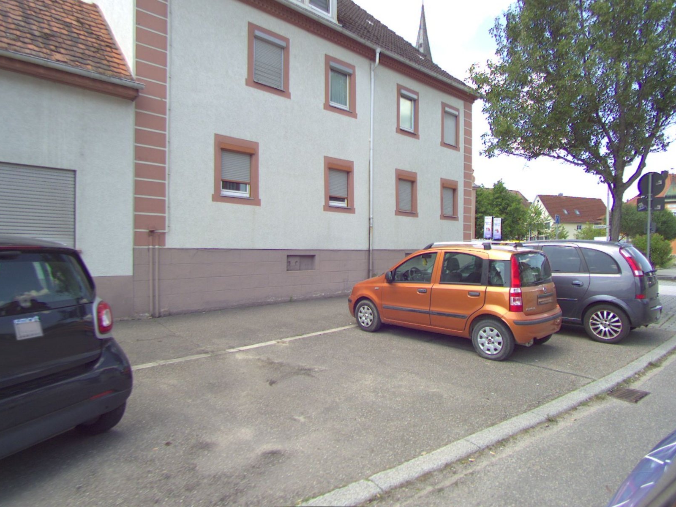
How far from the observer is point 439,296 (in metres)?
6.34

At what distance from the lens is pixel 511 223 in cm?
6952

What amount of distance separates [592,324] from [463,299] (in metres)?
2.61

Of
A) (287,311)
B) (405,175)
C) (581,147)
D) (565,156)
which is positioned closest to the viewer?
(287,311)

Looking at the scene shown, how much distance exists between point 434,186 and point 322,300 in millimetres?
6655

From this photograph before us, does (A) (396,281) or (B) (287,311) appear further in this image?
(B) (287,311)

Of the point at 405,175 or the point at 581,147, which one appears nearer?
the point at 581,147

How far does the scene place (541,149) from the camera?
9.68 metres

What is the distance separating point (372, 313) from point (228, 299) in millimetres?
3645

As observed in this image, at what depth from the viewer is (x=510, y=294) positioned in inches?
222

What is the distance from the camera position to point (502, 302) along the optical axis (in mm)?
5700

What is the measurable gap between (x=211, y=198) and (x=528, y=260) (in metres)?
6.41

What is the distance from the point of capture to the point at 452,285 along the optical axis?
20.4 ft

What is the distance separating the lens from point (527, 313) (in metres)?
5.57

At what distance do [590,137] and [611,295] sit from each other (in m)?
5.10

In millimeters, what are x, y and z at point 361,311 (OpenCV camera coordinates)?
(405, 996, 7559)

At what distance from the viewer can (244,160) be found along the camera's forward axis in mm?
9749

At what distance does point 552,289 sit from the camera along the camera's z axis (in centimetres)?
611

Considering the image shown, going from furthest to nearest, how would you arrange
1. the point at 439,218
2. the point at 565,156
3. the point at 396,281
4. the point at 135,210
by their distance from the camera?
1. the point at 439,218
2. the point at 565,156
3. the point at 135,210
4. the point at 396,281

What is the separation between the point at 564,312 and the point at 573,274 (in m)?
1.43

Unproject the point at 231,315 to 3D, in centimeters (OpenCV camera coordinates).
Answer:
(-217, 121, 841)

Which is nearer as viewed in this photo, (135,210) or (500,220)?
(135,210)

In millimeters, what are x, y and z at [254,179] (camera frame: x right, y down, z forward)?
(-1976, -1685, 9816)
